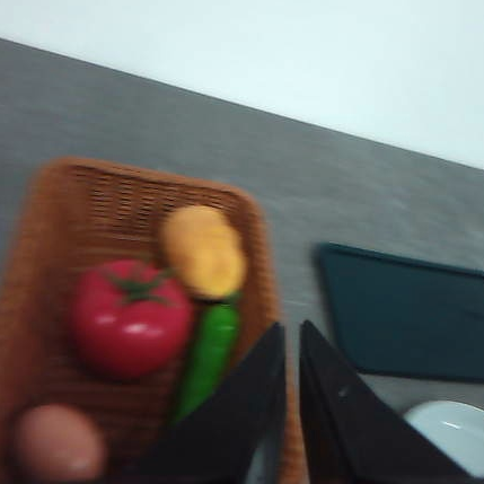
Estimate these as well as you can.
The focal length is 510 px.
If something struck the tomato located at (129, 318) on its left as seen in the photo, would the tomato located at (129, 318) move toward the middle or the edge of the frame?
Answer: The middle
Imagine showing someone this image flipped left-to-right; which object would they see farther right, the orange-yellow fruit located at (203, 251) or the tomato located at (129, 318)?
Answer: The tomato
